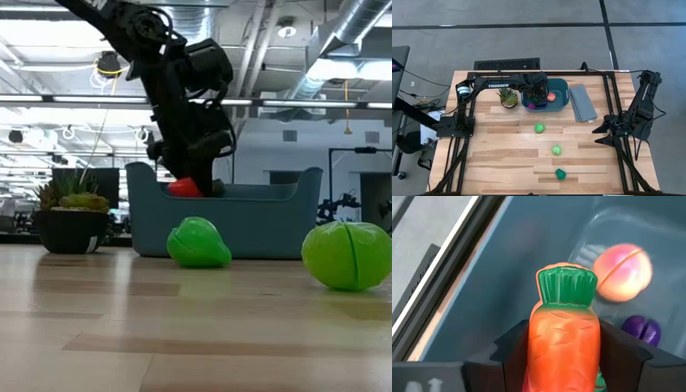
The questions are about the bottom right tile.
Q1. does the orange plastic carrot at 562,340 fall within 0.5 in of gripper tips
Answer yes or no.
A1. No.

